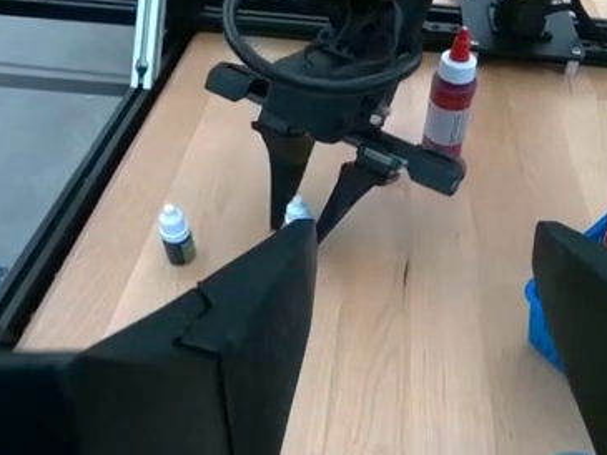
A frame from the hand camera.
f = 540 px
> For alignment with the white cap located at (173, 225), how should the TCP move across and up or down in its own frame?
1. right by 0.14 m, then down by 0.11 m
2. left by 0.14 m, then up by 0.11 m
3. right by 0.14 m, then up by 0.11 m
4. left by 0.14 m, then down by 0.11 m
4.
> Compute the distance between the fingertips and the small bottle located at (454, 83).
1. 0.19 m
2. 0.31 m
2.
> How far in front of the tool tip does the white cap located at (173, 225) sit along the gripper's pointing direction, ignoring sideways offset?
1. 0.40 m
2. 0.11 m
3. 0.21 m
3.
